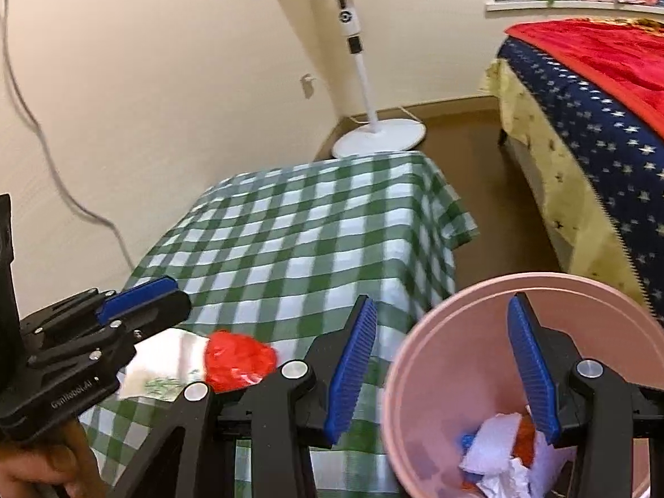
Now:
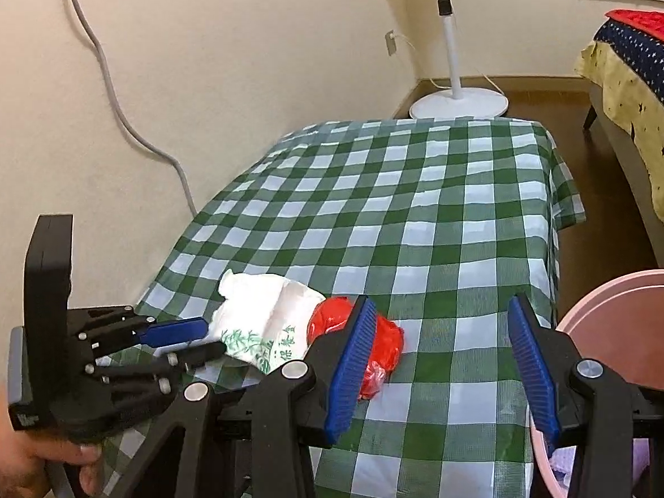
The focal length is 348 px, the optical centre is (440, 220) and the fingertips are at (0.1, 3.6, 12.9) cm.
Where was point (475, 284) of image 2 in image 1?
[338, 305]
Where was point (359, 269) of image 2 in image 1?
[254, 302]
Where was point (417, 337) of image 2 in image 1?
[289, 354]
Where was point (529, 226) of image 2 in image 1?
[389, 250]
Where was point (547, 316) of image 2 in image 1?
[400, 327]
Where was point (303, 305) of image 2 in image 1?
[196, 350]
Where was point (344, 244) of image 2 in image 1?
[244, 283]
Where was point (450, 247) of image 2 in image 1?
[323, 276]
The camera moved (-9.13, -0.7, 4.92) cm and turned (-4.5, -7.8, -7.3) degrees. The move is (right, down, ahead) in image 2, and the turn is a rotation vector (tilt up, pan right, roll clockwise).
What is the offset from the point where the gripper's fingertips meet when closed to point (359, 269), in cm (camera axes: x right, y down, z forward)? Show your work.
In image 1: (254, 302)
Lens distortion: too large to triangulate
Estimated depth ≈ 32.2 cm
Right of the camera ≈ -7.7 cm
Down from the camera ≈ 4.7 cm
Offset = (right, down, depth) - fingertips = (-7.7, 4.7, 32.2) - (0.1, 3.6, 12.9) = (-7.8, 1.1, 19.3) cm
Between the fingers? no
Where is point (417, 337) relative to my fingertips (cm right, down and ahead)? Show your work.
In image 1: (289, 354)
Lens distortion: too large to triangulate
Estimated depth ≈ 25.7 cm
Right of the camera ≈ -1.8 cm
Down from the camera ≈ 9.0 cm
Offset = (right, down, depth) - fingertips = (-1.8, 9.0, 25.7) - (0.1, 3.6, 12.9) = (-1.9, 5.4, 12.8) cm
Between the fingers? no
